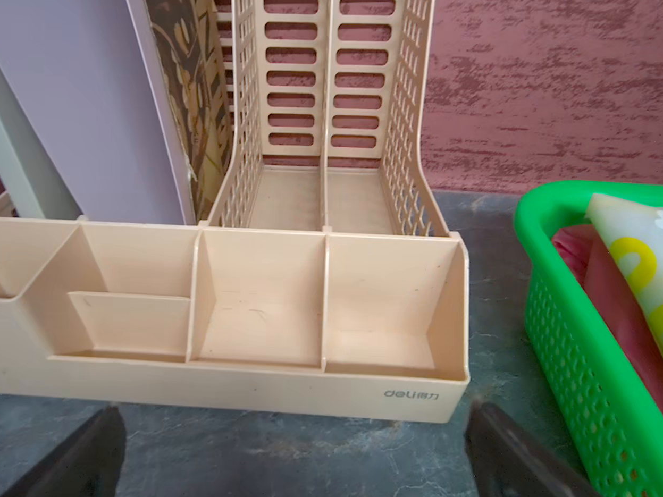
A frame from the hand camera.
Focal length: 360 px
> For this image, determine the depth of the green basket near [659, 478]. Answer in cm. Digits only.
12.5
> Calculate the gripper-frame translation, excluding approach, that aligns the gripper with the green basket. Answer in cm. Digits only. Count right and down as positive.
[12.7, 4.4]
